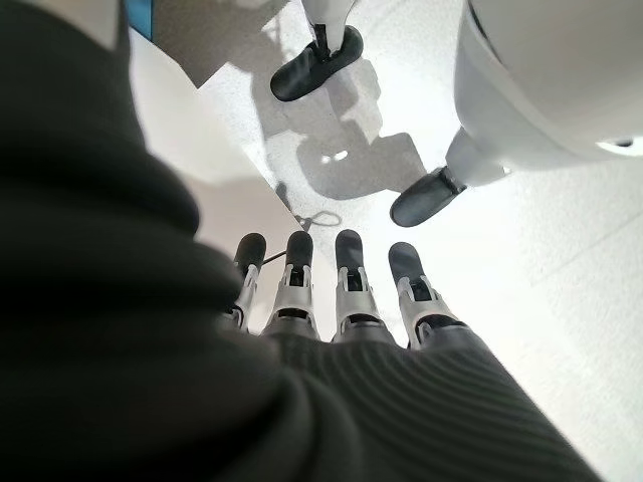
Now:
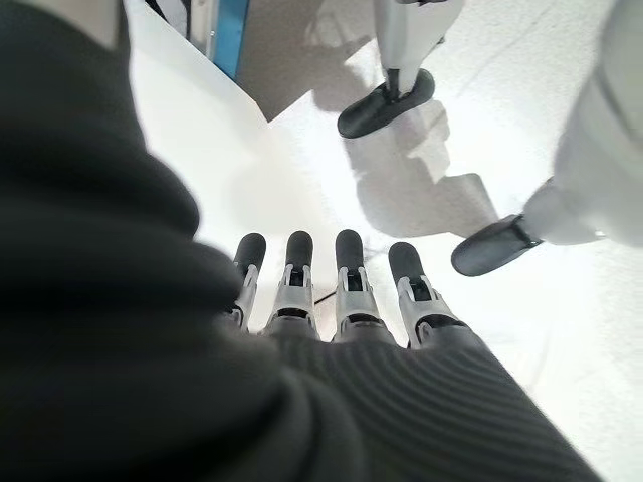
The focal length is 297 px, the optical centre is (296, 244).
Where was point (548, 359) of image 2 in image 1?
[476, 292]
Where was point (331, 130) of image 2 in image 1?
[264, 92]
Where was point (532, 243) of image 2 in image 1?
[458, 189]
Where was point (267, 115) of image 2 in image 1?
[195, 81]
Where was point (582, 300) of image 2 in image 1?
[501, 237]
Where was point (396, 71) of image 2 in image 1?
[322, 27]
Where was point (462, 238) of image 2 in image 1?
[398, 193]
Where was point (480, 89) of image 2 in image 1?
[405, 46]
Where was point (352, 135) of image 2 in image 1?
[287, 97]
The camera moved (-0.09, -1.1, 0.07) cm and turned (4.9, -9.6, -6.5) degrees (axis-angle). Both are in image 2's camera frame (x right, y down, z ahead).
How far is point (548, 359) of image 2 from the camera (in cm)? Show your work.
Match in image 1: (476, 292)
Lens distortion: small
Corrected for the turn = (476, 292) rotated by (-4.9, 9.6, 6.5) degrees = (548, 353)
Disparity in y = 353 - 359 = -6 px, too small to triangulate
Depth ≈ 46.5 cm
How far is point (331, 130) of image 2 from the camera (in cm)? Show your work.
Match in image 1: (264, 92)
Lens distortion: small
Corrected for the turn = (264, 92) rotated by (-4.9, 9.6, 6.5) degrees = (329, 123)
Disparity in y = 123 - 130 = -7 px, too small to triangulate
Depth ≈ 58.9 cm
